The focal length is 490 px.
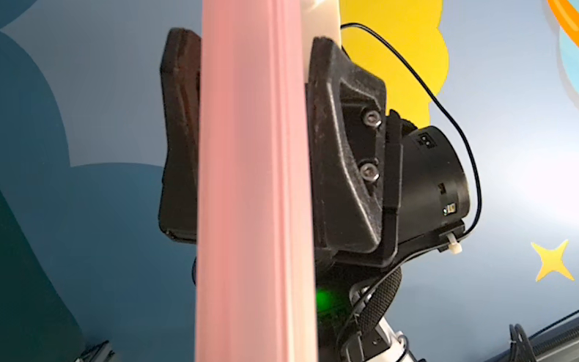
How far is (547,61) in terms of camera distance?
70.0cm

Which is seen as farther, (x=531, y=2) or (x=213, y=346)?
(x=531, y=2)

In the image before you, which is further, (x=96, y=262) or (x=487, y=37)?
(x=96, y=262)

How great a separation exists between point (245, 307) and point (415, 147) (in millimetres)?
229

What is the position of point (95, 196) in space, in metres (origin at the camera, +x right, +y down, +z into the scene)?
(-0.296, 0.019, 0.743)

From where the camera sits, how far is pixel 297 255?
8.9cm

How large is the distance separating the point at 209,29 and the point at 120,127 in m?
0.673

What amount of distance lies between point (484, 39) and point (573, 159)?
8.12 inches

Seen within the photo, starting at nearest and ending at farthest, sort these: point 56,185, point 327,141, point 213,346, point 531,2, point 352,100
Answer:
point 213,346 < point 327,141 < point 352,100 < point 531,2 < point 56,185

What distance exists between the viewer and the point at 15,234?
0.681 meters

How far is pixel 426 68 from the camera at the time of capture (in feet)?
2.300

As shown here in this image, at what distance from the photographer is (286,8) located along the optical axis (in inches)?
3.81

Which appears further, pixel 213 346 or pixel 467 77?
pixel 467 77

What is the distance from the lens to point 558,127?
28.22 inches

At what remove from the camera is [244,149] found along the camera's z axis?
0.295ft

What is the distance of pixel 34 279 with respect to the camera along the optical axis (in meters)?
0.681

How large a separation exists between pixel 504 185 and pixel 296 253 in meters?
0.714

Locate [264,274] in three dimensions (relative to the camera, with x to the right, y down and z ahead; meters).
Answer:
(-0.005, 0.015, 0.087)

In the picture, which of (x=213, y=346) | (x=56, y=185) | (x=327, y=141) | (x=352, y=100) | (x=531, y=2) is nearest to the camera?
(x=213, y=346)

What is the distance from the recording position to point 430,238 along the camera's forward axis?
29.7 centimetres

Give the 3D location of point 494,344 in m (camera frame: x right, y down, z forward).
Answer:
(0.302, 0.221, 0.775)

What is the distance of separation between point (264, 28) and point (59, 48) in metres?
0.706

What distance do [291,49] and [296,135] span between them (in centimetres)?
1.6
